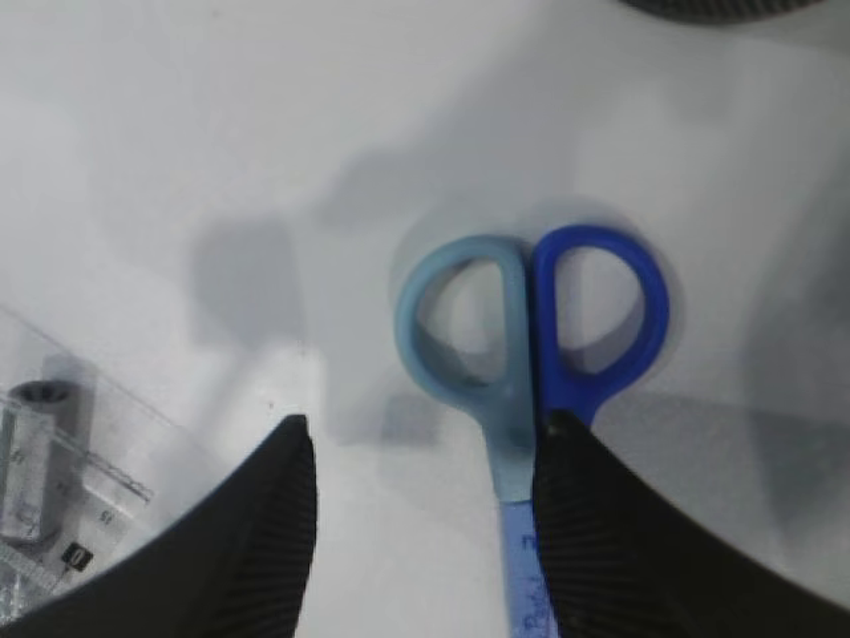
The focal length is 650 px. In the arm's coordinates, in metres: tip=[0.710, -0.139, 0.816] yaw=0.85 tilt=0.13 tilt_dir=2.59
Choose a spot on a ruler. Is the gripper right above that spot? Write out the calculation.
Ruler: at (60, 512)
Going straight down, the gripper lands at: (421, 397)
Offset right in the picture ~ -0.072 m
Offset up in the picture ~ -0.021 m
Picture right, in the arm's axes = (cos(yaw), sin(yaw)) = (cos(0.85), sin(0.85)) = (0.660, 0.751)
Picture up, in the arm's axes = (-sin(yaw), cos(yaw)) = (-0.751, 0.660)
Move = offset right * picture right + offset up * picture up = -0.072 * (0.660, 0.751) + (-0.021) * (-0.751, 0.660) = (-0.032, -0.068) m
New position = tip + move = (0.710, -0.139) + (-0.032, -0.068) = (0.678, -0.207) m
Distance to move = sqrt((-0.032)**2 + (-0.068)**2) = 0.075 m
Lined up (within 0.02 m)? 0.075 >= 0.02, so no
